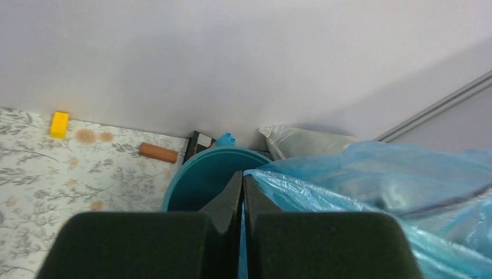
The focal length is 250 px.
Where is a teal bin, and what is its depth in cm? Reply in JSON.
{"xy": [202, 177], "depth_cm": 39.7}
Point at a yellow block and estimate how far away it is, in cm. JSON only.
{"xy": [60, 117], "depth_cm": 52.0}
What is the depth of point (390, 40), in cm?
52.7
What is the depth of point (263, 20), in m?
0.430
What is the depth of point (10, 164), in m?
0.456
